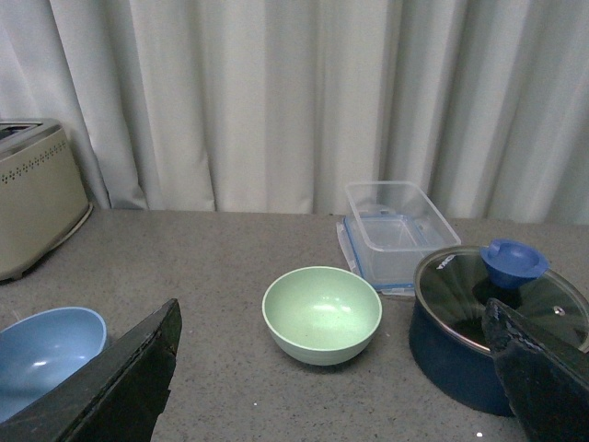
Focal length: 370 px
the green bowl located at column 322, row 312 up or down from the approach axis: down
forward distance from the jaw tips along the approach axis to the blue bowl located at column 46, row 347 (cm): 20.2
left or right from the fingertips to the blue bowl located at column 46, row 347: left
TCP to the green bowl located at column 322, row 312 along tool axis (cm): 26.9
